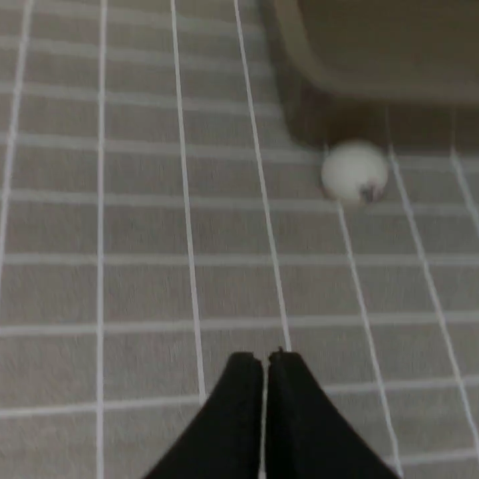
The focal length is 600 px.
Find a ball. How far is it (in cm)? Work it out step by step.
Pixel: (354, 171)
Endpoints: (320, 173), (388, 173)
Size in the image = 388 − 320 = 68 px
True size ≈ 4.1 cm
Distance = focal length × true size / size in the image = 600 × 4.1 / 68 = 36.2 cm
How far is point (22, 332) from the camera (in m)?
0.272
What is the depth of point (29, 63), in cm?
34.5
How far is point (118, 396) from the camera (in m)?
0.271
